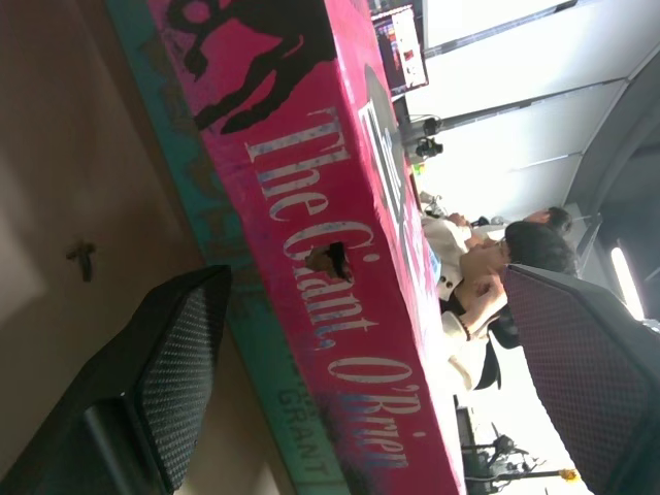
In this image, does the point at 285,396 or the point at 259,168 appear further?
the point at 285,396

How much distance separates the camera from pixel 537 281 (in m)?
0.09

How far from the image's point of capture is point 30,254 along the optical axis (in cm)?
7.7

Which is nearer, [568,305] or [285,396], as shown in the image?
[568,305]

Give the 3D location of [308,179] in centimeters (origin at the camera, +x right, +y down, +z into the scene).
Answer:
(-0.4, -1.3, 7.9)

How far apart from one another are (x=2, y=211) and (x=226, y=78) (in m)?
0.05

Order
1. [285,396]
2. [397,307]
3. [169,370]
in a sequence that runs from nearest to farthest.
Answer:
[169,370] < [397,307] < [285,396]

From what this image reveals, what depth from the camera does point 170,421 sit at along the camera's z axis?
0.217 feet

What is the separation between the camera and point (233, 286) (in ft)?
0.42

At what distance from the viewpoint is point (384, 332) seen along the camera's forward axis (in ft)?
0.30

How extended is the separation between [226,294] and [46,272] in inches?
1.45

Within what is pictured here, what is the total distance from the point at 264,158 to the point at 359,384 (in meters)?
0.06

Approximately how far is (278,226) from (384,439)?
6.7 centimetres

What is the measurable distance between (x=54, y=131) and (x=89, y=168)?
10 millimetres

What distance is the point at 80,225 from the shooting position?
0.290ft

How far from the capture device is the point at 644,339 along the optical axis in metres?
0.06

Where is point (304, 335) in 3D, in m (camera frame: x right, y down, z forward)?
(-0.006, 0.021, 0.097)

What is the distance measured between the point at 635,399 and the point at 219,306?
0.258 ft

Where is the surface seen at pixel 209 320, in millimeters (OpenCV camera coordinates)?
(-26, 16, 87)

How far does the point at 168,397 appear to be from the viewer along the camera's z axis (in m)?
0.07

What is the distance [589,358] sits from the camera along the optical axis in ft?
0.23

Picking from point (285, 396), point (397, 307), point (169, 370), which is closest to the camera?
point (169, 370)

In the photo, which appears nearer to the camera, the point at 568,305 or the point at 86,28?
the point at 568,305
